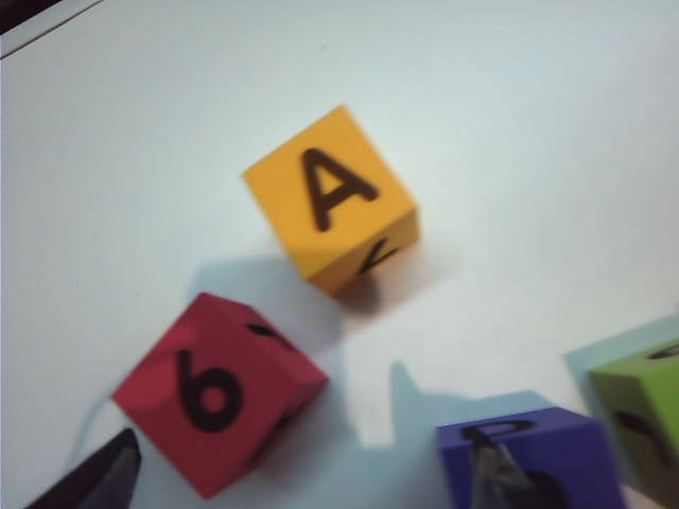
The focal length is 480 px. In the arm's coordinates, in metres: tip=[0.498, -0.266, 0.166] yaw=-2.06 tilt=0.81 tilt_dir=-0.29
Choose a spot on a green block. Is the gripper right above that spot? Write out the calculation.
Green block: at (638, 386)
Spot straight below the gripper: (380, 421)
Offset right in the image ≈ 0.087 m
Offset up in the image ≈ 0.016 m
Image right, in the arm's axes = (cos(yaw), sin(yaw)) = (cos(-2.06), sin(-2.06)) = (-0.470, -0.883)
Image up, in the arm's axes = (-sin(yaw), cos(yaw)) = (0.883, -0.470)
Move = offset right × image right + offset up × image up = 0.087 × (-0.470, -0.883) + 0.016 × (0.883, -0.470) = (-0.027, -0.084) m
New position = tip + move = (0.498, -0.266) + (-0.027, -0.084) = (0.471, -0.350) m
Length of the move = √((-0.027)² + (-0.084)²) = 0.088 m
Lined up (within 0.02 m)? 0.088 ≥ 0.02, so no
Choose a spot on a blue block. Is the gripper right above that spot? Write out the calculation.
Blue block: at (557, 444)
Spot straight below the gripper: (380, 421)
Offset right in the image ≈ 0.060 m
Offset up in the image ≈ -0.002 m
Image right, in the arm's axes = (cos(yaw), sin(yaw)) = (cos(-2.06), sin(-2.06)) = (-0.470, -0.883)
Image up, in the arm's axes = (-sin(yaw), cos(yaw)) = (0.883, -0.470)
Move = offset right × image right + offset up × image up = 0.060 × (-0.470, -0.883) + (-0.002) × (0.883, -0.470) = (-0.030, -0.052) m
New position = tip + move = (0.498, -0.266) + (-0.030, -0.052) = (0.468, -0.318) m
Length of the move = √((-0.030)² + (-0.052)²) = 0.060 m
Lined up (within 0.02 m)? 0.060 ≥ 0.02, so no
